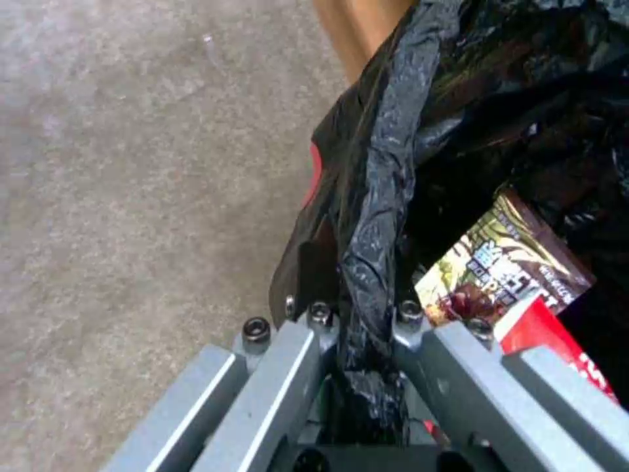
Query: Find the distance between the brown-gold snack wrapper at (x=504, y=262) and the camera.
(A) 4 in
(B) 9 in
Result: (B)
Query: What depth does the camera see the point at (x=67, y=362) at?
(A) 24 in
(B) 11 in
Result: (B)
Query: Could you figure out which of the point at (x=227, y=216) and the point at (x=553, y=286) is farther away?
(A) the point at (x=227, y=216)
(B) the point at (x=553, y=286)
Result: (A)
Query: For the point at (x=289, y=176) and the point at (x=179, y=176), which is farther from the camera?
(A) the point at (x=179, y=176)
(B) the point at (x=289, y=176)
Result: (B)
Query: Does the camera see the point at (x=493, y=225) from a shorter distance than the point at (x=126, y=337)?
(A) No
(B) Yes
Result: (B)
